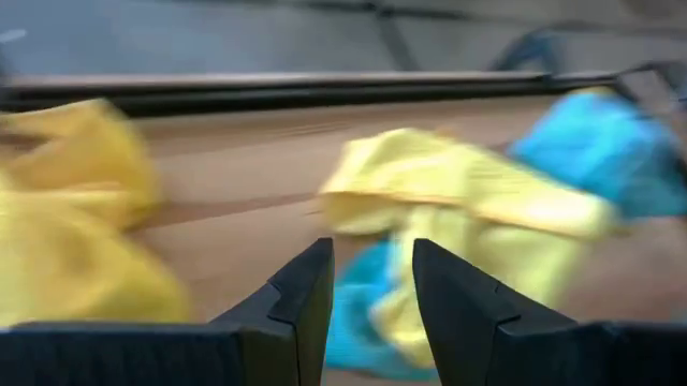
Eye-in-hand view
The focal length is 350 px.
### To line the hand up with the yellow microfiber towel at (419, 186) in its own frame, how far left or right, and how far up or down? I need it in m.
Right by 0.047 metres / down by 0.031 metres

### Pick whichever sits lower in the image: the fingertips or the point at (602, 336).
The point at (602, 336)

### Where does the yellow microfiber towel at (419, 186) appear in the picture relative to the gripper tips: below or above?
Above

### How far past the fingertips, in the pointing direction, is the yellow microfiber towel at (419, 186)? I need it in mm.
About 166 millimetres

